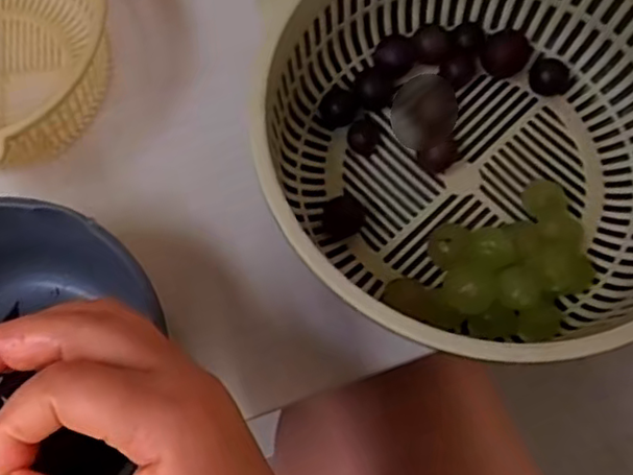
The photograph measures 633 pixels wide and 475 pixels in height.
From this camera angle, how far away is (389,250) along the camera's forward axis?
379 mm

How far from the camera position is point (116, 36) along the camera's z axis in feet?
1.394

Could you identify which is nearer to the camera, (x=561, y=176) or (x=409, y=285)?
(x=409, y=285)

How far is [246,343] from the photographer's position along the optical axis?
36.4 centimetres

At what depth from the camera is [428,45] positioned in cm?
40.2

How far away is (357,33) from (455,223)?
12.0cm

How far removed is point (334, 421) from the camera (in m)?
0.456

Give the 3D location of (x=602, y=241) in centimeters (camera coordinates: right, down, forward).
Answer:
(15.1, 0.4, 38.8)

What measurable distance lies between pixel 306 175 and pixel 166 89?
0.100 metres

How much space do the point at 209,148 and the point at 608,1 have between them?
0.221m

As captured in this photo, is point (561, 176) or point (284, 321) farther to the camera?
point (561, 176)

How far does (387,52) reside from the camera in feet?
1.306

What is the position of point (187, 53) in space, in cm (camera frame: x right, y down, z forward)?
(-7.8, -10.6, 41.5)

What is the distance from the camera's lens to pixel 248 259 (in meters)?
0.366

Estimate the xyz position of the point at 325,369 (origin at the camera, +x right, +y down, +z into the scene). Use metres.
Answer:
(0.004, 0.070, 0.360)

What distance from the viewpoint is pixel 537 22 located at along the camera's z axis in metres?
0.415

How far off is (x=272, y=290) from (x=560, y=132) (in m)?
0.185

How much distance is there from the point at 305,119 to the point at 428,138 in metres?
0.068

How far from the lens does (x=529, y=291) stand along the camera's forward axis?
34.4 centimetres

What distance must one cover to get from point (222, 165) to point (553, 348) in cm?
19.6
